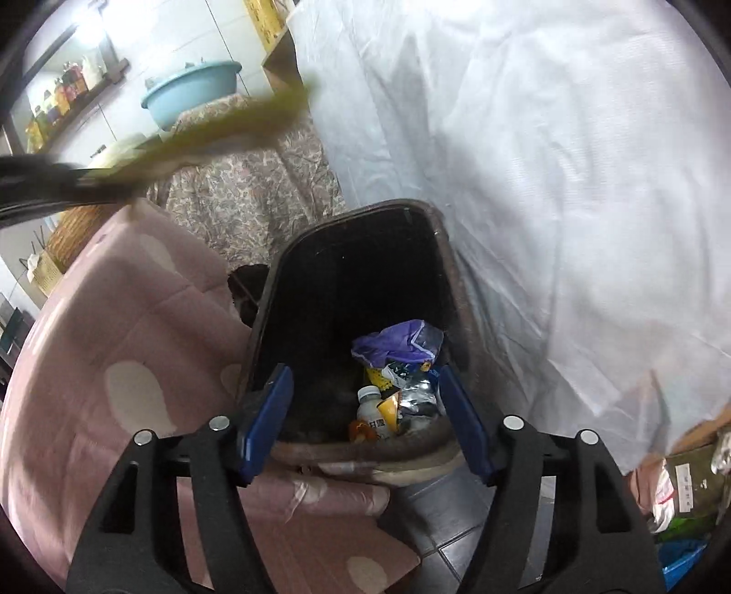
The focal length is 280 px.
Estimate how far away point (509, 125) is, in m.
0.12
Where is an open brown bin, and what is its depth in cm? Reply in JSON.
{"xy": [437, 236], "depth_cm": 27.2}
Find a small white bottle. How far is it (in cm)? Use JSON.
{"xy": [372, 410], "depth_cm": 42.5}
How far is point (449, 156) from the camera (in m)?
0.19
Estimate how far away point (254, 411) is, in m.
0.08
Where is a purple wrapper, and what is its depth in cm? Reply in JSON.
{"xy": [398, 342], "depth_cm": 41.5}
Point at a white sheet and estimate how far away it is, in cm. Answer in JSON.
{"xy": [548, 183], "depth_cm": 11.9}
